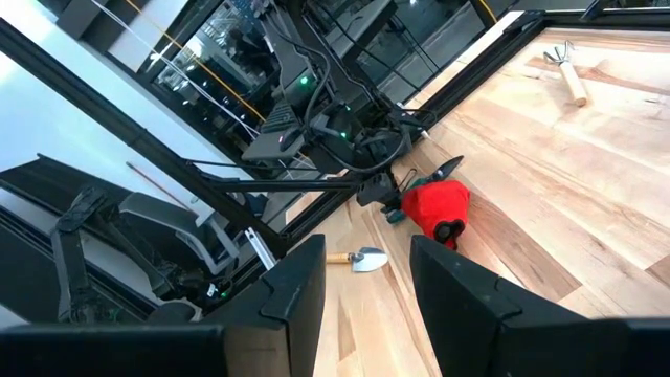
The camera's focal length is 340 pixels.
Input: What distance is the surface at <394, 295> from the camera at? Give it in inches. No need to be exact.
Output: 19 inches
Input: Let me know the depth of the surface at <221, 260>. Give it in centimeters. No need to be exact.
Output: 212 centimeters
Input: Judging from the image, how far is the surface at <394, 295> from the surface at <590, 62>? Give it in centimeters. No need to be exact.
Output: 46 centimeters
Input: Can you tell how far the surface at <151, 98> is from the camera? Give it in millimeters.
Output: 3293 millimeters
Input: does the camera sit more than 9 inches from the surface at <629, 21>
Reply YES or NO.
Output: YES
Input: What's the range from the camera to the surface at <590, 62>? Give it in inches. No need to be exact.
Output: 20 inches
